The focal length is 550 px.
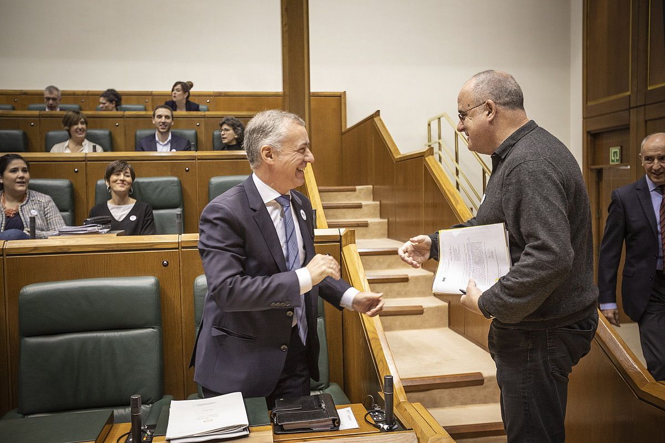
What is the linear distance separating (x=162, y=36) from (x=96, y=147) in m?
3.21

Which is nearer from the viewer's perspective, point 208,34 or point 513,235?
point 513,235

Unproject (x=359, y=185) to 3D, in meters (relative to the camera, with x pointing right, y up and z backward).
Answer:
(0.29, 0.39, -5.91)

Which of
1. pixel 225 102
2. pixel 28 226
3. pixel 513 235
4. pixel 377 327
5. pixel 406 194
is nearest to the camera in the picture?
pixel 513 235

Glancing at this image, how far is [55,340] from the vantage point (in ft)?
5.40

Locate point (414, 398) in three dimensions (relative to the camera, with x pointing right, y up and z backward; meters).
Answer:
(0.39, -0.84, -2.62)

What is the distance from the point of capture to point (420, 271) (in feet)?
12.4

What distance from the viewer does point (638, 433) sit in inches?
68.9

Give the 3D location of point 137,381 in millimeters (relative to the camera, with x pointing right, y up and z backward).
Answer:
(-600, -492, -1703)

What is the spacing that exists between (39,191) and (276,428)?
9.54 ft

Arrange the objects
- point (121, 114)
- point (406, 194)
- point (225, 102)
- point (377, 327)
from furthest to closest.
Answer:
point (225, 102) → point (121, 114) → point (406, 194) → point (377, 327)

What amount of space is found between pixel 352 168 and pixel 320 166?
81 cm

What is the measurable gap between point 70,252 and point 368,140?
3900 millimetres

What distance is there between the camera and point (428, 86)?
23.4 feet

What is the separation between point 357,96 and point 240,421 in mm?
6302

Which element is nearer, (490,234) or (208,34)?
(490,234)

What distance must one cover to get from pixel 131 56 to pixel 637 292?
6515 millimetres

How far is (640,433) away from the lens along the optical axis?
174cm

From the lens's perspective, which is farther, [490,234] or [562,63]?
[562,63]

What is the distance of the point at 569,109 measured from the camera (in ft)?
24.1

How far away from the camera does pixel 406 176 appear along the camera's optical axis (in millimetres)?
4156

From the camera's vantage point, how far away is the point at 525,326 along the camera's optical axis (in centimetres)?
132

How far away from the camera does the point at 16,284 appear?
1784mm
